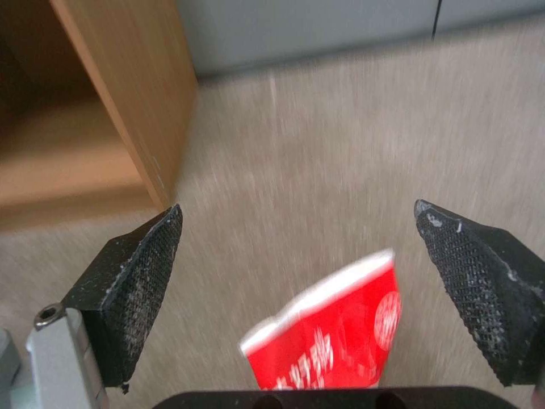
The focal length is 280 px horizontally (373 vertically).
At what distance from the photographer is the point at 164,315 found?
299mm

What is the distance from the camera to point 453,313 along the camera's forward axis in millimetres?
251

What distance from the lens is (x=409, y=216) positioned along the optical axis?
12.13 inches

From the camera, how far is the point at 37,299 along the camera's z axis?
0.336 metres

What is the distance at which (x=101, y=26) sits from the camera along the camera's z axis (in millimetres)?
305

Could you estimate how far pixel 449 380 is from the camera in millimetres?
229

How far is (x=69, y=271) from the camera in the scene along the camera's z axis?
1.149ft

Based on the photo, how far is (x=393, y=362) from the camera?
241 millimetres

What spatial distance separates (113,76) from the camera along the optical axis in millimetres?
322
